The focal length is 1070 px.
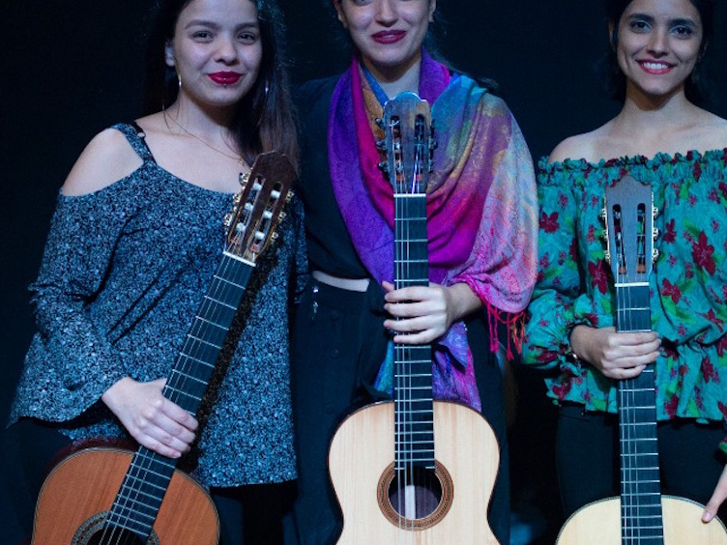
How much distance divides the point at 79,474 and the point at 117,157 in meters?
0.63

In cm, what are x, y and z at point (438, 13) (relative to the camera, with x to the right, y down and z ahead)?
(23, -80, 331)

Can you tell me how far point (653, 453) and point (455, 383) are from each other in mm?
435

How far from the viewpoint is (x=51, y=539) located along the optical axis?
2104 millimetres

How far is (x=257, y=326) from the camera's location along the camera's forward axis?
2274 mm

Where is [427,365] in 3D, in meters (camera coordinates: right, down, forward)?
(0.13, 0.19, 2.15)

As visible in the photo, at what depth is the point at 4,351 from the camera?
3.60 m

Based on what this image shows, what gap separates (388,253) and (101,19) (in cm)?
169

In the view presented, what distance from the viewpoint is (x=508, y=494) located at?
226 cm

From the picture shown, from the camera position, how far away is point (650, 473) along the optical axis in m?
2.09

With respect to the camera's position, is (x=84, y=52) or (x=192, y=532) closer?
(x=192, y=532)

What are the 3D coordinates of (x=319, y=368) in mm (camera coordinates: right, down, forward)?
(-91, 205, 2313)

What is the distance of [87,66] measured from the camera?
3.50 m

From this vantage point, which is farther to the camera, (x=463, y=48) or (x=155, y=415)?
(x=463, y=48)

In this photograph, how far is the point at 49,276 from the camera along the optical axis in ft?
7.31

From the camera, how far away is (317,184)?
236 centimetres

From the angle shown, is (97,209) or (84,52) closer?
(97,209)

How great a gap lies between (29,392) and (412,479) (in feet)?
2.55

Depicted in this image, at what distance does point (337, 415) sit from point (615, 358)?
598 millimetres

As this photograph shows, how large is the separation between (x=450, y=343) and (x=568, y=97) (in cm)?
137

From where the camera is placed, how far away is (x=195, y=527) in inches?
83.8
